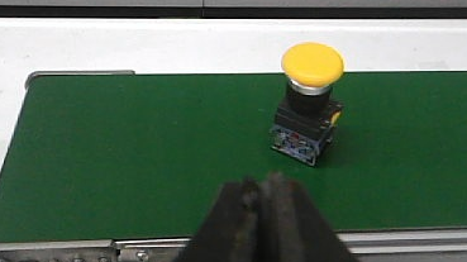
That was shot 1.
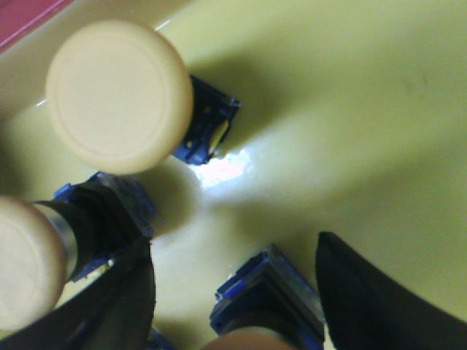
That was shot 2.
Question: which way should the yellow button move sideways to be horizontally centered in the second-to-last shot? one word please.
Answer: Left.

